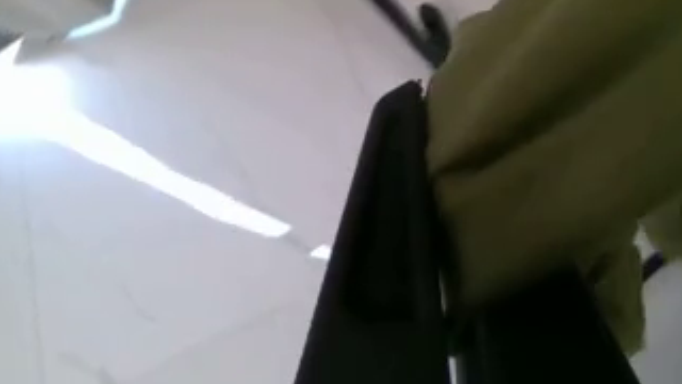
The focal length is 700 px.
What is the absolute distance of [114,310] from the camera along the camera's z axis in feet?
4.476

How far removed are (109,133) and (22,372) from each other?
498mm

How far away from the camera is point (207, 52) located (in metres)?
1.414

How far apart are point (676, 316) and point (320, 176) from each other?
1.979 feet

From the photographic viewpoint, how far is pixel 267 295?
122.3 centimetres

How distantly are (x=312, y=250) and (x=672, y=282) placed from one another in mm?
563

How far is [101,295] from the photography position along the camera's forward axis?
4.548ft

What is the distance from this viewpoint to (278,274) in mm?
1225

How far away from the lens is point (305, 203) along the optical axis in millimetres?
1234

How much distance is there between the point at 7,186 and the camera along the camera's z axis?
5.158 ft

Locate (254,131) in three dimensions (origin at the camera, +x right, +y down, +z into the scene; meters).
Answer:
(-0.160, -0.118, 1.318)

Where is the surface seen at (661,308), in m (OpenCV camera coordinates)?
(0.434, 0.156, 0.940)

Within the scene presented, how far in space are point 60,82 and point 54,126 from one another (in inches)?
4.19

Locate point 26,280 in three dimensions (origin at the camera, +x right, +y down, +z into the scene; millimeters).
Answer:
(-644, 178, 1480)

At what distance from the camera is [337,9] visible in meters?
1.300

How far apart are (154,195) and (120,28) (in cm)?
41.8

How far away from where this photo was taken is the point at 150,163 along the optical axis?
1.413 metres
